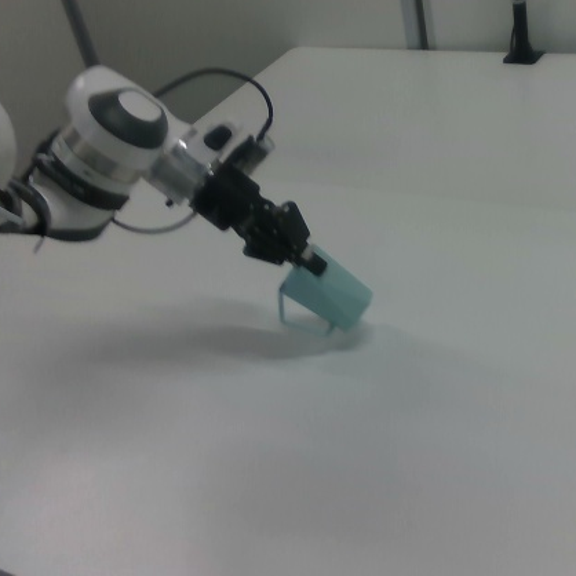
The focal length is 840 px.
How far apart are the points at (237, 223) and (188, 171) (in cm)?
10.0
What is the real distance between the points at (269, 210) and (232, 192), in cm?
4.9
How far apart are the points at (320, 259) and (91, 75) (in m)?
0.344
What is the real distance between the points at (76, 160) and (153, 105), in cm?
11.0
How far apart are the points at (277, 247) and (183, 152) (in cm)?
16.5
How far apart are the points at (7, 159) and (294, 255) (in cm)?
40.7
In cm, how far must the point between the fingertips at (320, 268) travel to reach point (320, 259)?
1.7
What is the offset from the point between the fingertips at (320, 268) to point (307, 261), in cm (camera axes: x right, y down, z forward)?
-1.4, -0.9, -1.5
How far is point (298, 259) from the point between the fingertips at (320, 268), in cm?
3.0
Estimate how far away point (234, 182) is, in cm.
100.5
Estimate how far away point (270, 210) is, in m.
1.009
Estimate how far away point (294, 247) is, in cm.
103.8
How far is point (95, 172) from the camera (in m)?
0.888
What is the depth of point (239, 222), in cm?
104.4
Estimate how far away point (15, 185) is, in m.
0.868
